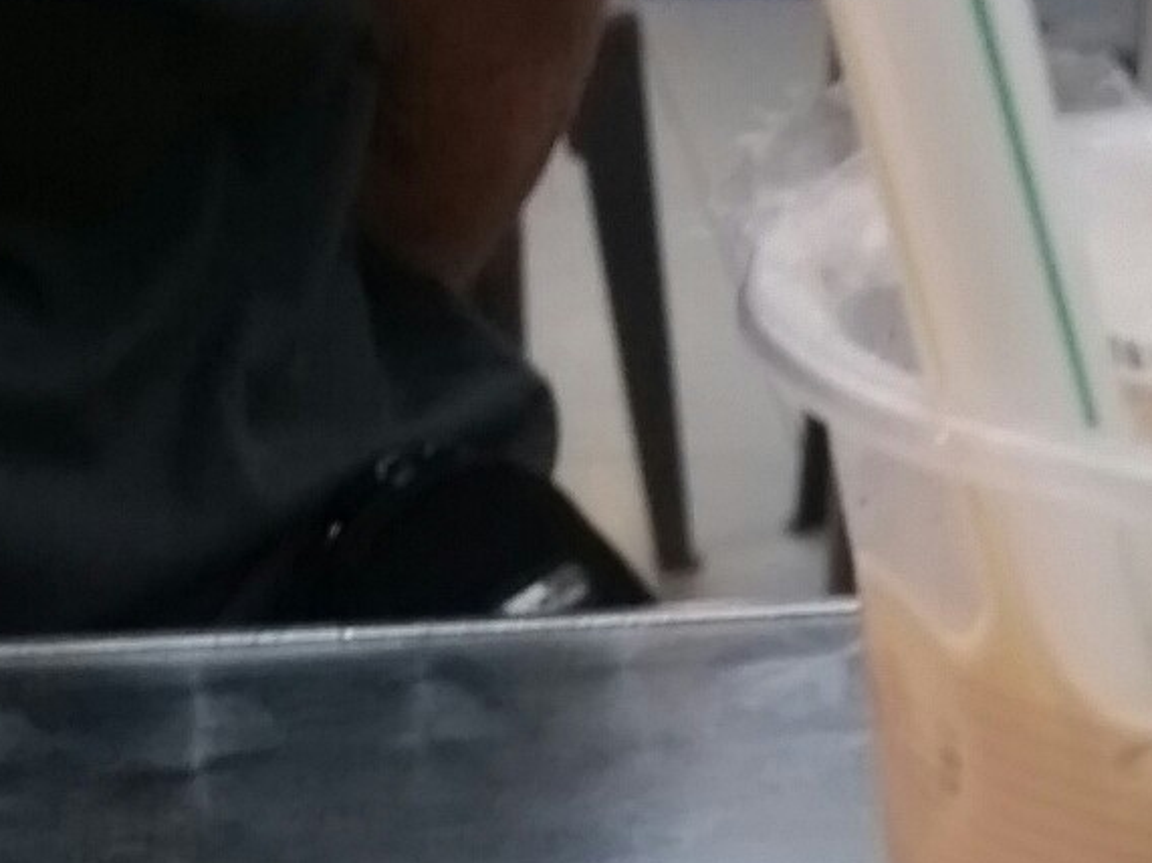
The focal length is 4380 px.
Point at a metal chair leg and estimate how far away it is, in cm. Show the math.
Location: (636, 277)
Endpoints: (608, 21), (672, 569)
Size in the image = sqrt((672 - 608)**2 + (569 - 21)**2) = 552 px
True size ~ 25.0 cm
Depth = focal length * true size / size in the image = 4380 * 25.0 / 552 = 198.4 cm
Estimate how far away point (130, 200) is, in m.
1.215
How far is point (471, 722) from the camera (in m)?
1.083
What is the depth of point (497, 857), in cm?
104.1
